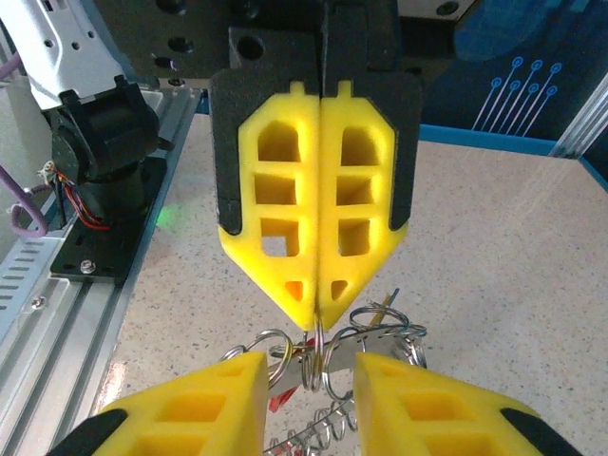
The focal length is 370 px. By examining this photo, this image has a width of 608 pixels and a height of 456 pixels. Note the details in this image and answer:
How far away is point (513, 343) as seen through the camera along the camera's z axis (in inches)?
15.30

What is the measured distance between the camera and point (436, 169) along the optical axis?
59.8 cm

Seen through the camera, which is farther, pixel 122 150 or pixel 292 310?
pixel 122 150

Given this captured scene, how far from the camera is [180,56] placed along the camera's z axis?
0.334 ft

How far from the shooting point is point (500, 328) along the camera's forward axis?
0.40 meters

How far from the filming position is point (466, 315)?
405mm

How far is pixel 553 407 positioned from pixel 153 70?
16.67 inches

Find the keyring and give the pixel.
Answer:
(317,357)

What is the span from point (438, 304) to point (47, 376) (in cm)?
37.5

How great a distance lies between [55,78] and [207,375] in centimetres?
31.4

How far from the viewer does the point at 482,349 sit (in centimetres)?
37.8

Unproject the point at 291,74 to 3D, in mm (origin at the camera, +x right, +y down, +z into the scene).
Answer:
(-3, -37, 87)

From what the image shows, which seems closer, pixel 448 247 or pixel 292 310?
pixel 292 310

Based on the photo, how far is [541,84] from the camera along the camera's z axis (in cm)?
66.9

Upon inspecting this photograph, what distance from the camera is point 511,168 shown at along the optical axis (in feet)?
2.09

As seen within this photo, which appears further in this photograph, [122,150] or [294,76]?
[122,150]

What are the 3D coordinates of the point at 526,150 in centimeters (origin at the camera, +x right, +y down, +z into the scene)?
(44.0, -16.2, 73.3)

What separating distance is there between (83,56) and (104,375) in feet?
0.86
